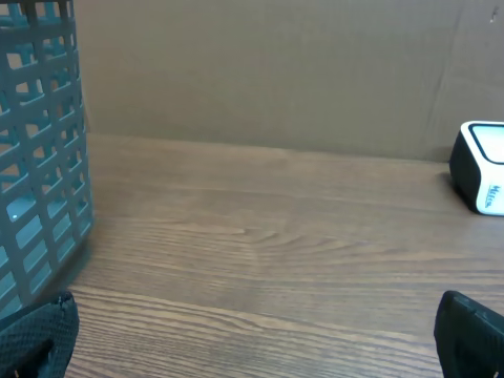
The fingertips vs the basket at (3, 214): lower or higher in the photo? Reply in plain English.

In the photo, the fingertips appear lower than the basket at (3, 214).

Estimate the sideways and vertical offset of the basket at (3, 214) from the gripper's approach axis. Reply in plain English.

Go 15.6 centimeters to the left and 3.6 centimeters down.

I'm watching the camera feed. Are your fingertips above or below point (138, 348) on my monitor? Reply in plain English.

In the picture, the fingertips are above point (138, 348).

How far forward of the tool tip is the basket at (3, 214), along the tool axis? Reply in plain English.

11.4 centimeters from the fingertips.

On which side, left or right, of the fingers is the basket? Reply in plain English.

That's left.

